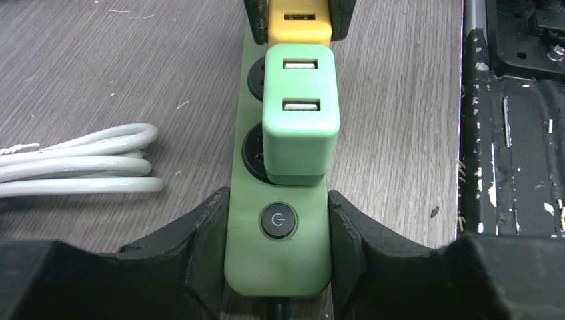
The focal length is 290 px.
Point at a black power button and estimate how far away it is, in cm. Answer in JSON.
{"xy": [277, 217], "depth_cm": 12.4}
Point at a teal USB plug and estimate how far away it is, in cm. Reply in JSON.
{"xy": [300, 121], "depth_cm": 9.3}
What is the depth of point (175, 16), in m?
0.23
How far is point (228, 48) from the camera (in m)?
0.21
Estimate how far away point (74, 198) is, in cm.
16.2
